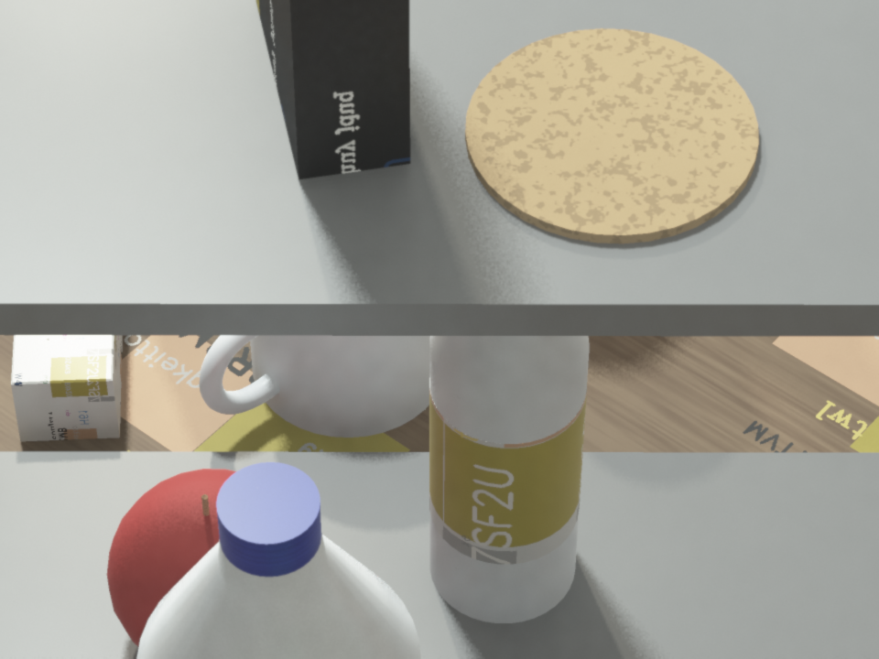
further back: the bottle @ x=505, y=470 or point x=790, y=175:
the bottle @ x=505, y=470
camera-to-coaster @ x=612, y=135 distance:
961 mm
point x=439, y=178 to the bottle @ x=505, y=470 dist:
180 mm
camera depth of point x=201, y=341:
1292 mm
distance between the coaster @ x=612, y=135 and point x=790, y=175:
60 mm
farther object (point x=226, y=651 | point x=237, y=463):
point x=237, y=463
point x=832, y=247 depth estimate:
933 mm
